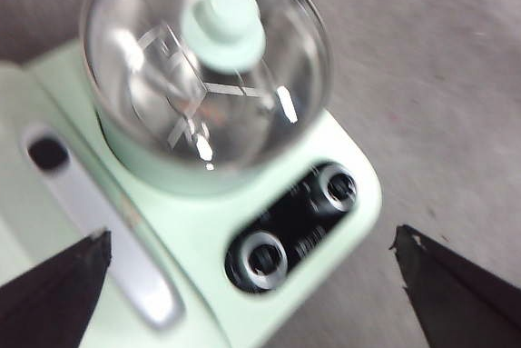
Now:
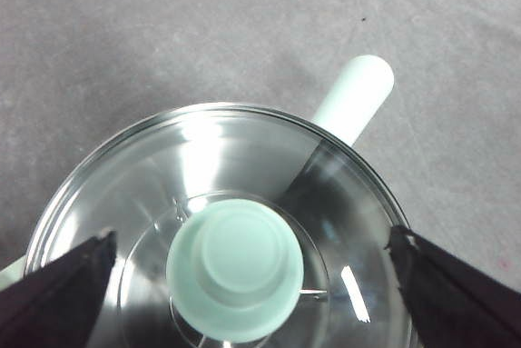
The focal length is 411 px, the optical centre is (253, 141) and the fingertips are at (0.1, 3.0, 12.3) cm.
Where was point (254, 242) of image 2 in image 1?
[240, 4]
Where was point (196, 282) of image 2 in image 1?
[203, 31]
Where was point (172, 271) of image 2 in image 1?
[187, 25]
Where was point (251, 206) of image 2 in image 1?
out of view
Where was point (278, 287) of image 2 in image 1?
[249, 39]
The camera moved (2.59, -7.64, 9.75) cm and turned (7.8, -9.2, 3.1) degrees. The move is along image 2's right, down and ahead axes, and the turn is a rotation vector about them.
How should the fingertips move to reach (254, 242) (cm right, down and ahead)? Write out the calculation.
In image 1: (240, 4)
Lens distortion: small
Without the rotation = (240, 4) rotated by (-7.8, 9.2, -3.1) degrees = (300, 62)
Parallax in y = 62 − 242 = -180 px
Pixels from centre = 62 − 141 = -79 px
Depth = (focal length × move down − pixels from centre × move ahead) ÷ parallax = (411 × (-7.64) − (-79) × 9.75) ÷ (-180) = (-3140.04 − (-770.25)) ÷ (-180) = -2369.79 ÷ (-180) = 13.2 cm
Right of the camera = (x − centre x) × depth ÷ focal length = (254 − 253) × 13.2 ÷ 411 = 0.0 cm
Down from the camera = (y − centre y) × depth ÷ focal length = (242 − 141) × 13.2 ÷ 411 = 3.2 cm
Offset = (right, down, depth) − fingertips = (0.0, 3.2, 13.2) − (0.1, 3.0, 12.3) = (-0.1, 0.2, 0.9) cm
Between the fingers? maybe
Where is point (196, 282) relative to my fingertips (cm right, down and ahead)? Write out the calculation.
In image 1: (203, 31)
Lens distortion: small
Without the rotation = (203, 31) rotated by (-7.8, 9.2, -3.1) degrees = (266, 91)
Parallax in y = 91 − 282 = -191 px
Pixels from centre = 91 − 141 = -50 px
Depth = (focal length × move down − pixels from centre × move ahead) ÷ parallax = (411 × (-7.64) − (-50) × 9.75) ÷ (-191) = (-3140.04 − (-487.5)) ÷ (-191) = -2652.54 ÷ (-191) = 13.9 cm
Right of the camera = (x − centre x) × depth ÷ focal length = (196 − 253) × 13.9 ÷ 411 = -1.9 cm
Down from the camera = (y − centre y) × depth ÷ focal length = (282 − 141) × 13.9 ÷ 411 = 4.8 cm
Offset = (right, down, depth) − fingertips = (-1.9, 4.8, 13.9) − (0.1, 3.0, 12.3) = (-2.0, 1.8, 1.6) cm
Between the fingers? no
